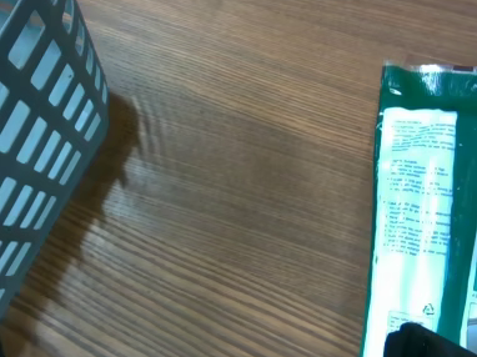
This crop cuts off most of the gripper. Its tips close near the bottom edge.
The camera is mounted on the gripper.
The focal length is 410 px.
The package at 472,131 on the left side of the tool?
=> no
